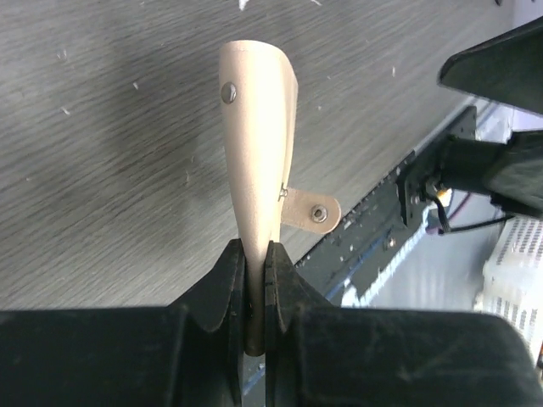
Checking: how far is the card holder seen at (258, 128) from my camera right now?
[A] 2.2 in
[B] 4.6 in
Answer:
B
Checking: how far is the spot at pixel (18, 91) from my camera right now?
[A] 2.7 in
[B] 5.5 in
[C] 23.2 in
[D] 11.4 in
Answer:
B
Checking: how far is the spot at pixel (318, 101) from my camera right now?
[A] 6.8 in
[B] 10.8 in
Answer:
B
Checking: how far is the spot at pixel (501, 287) from my camera right now?
[A] 44.0 in
[B] 18.3 in
[C] 28.4 in
[D] 11.8 in
Answer:
C
Checking: how far is the spot at pixel (256, 376) from my camera right now?
[A] 11.6 in
[B] 20.5 in
Answer:
A
Checking: how far is the spot at pixel (219, 227) from my camera right now?
[A] 6.4 in
[B] 13.1 in
[C] 9.2 in
Answer:
C
Work out whether the spot at pixel (477, 131) or the spot at pixel (19, 298) is the more distant one.
[A] the spot at pixel (19, 298)
[B] the spot at pixel (477, 131)
Answer:
B
Based on this photo, what's the distance between the spot at pixel (19, 298) and the card holder seen at (258, 128)?
[A] 2.9 in
[B] 5.2 in
Answer:
B
